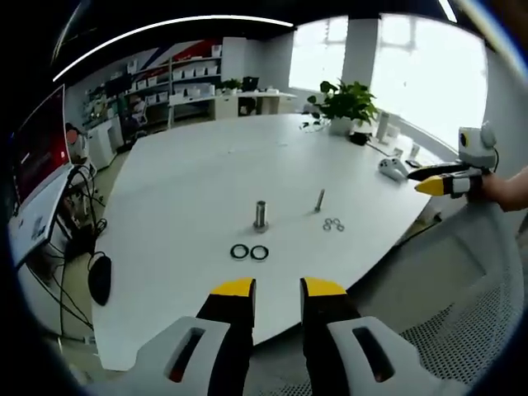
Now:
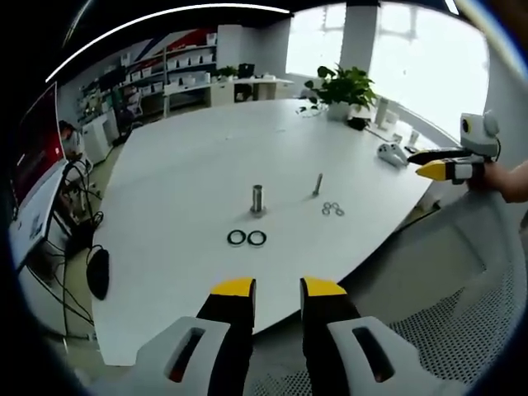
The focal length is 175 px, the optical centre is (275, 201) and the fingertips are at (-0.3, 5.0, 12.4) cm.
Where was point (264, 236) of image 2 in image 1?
[267, 250]
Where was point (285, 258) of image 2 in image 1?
[287, 272]
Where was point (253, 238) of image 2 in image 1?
[256, 252]
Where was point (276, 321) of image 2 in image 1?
[277, 333]
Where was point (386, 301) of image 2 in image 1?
[386, 313]
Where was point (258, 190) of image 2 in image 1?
[261, 206]
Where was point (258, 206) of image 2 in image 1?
[261, 222]
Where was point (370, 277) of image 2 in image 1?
[370, 290]
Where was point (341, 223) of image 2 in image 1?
[341, 238]
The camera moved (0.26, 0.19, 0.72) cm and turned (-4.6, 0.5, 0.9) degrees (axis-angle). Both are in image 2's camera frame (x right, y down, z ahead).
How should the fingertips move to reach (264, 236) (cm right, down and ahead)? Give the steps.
Match in image 1: (267, 250)
Lens distortion: small
Corrected for the turn = (267, 250) rotated by (4.6, -0.5, -0.9) degrees = (266, 235)
Disparity in x = 266 - 264 = 2 px, too small to triangulate
Depth: about 31.9 cm
Right of the camera = (x - centre x) * depth / focal length = (264 - 275) * 31.9 / 175 = -2.0 cm
Down from the camera = (y - centre y) * depth / focal length = (236 - 201) * 31.9 / 175 = 6.4 cm
From the fingertips = (right, down, depth) - fingertips = (-2.0, 6.4, 31.9) - (-0.3, 5.0, 12.4) = (-1.7, 1.4, 19.5) cm
Is that point where the fingertips would close? no
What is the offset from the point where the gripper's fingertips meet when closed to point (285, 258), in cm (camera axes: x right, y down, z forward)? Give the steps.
Match in image 1: (287, 272)
Lens distortion: small
Corrected for the turn = (287, 272) rotated by (4.6, -0.5, -0.9) degrees = (286, 256)
Disparity in y = 256 - 258 = -2 px, too small to triangulate
Depth: about 29.0 cm
Right of the camera: about 1.8 cm
Down from the camera: about 9.9 cm
From the fingertips = (right, down, depth) - fingertips = (1.8, 9.9, 29.0) - (-0.3, 5.0, 12.4) = (2.1, 4.9, 16.6) cm
Is that point where the fingertips would close? no
